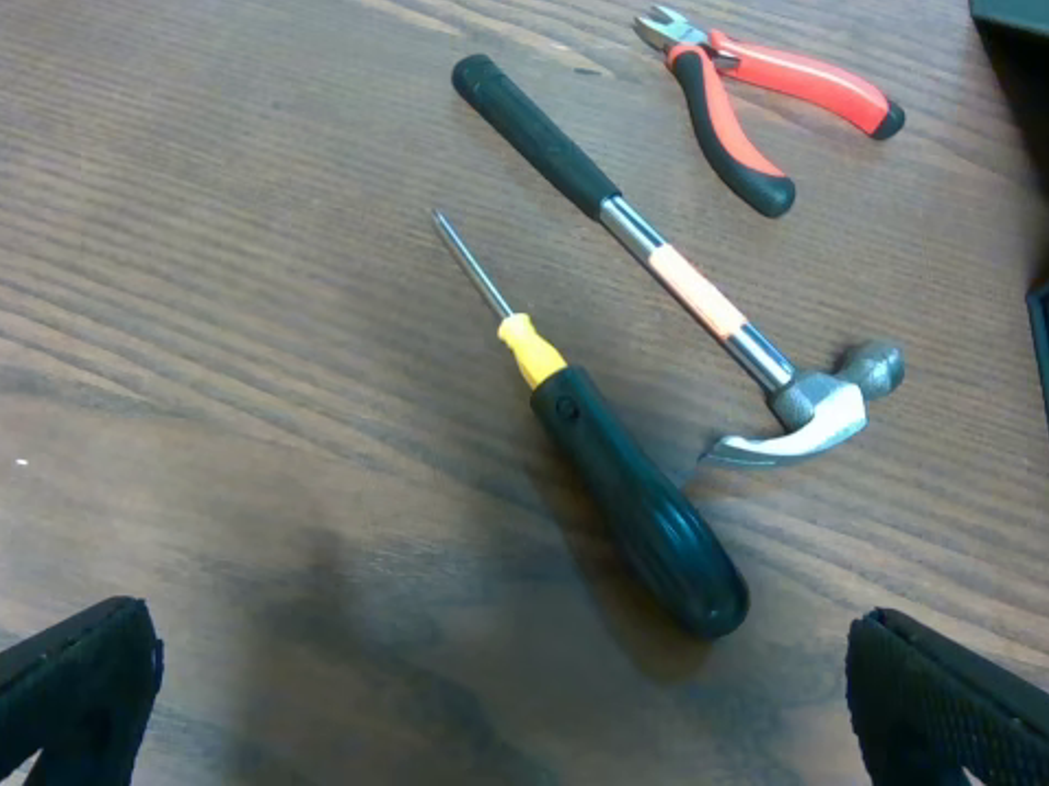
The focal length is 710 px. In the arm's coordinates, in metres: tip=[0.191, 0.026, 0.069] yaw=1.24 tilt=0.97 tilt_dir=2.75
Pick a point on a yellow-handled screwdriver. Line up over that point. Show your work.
Yellow-handled screwdriver: pixel (669, 546)
Going straight down, the gripper lands at: (467, 704)
Error right in the picture ≈ 0.045 m
Error up in the picture ≈ 0.035 m
Picture right, in the arm's axes = (cos(yaw), sin(yaw)) = (cos(1.24), sin(1.24)) = (0.325, 0.946)
Picture up, in the arm's axes = (-sin(yaw), cos(yaw)) = (-0.946, 0.325)
Move = error right × picture right + error up × picture up = 0.045 × (0.325, 0.946) + 0.035 × (-0.946, 0.325) = (-0.018, 0.054) m
New position = tip + move = (0.191, 0.026) + (-0.018, 0.054) = (0.173, 0.080) m
Distance to move = √((-0.018)² + 0.054²) = 0.057 m
Already lined up (within 0.02 m)? 0.057 ≥ 0.02, so no
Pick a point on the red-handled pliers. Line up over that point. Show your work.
Red-handled pliers: pixel (708, 55)
Going straight down, the gripper lands at: (467, 704)
Error right in the picture ≈ 0.083 m
Error up in the picture ≈ 0.233 m
Picture right, in the arm's axes = (cos(yaw), sin(yaw)) = (cos(1.24), sin(1.24)) = (0.325, 0.946)
Picture up, in the arm's axes = (-sin(yaw), cos(yaw)) = (-0.946, 0.325)
Move = error right × picture right + error up × picture up = 0.083 × (0.325, 0.946) + 0.233 × (-0.946, 0.325) = (-0.193, 0.154) m
New position = tip + move = (0.191, 0.026) + (-0.193, 0.154) = (-0.002, 0.180) m
Distance to move = √((-0.193)² + 0.154²) = 0.247 m
Already lined up (within 0.02 m)? 0.247 ≥ 0.02, so no
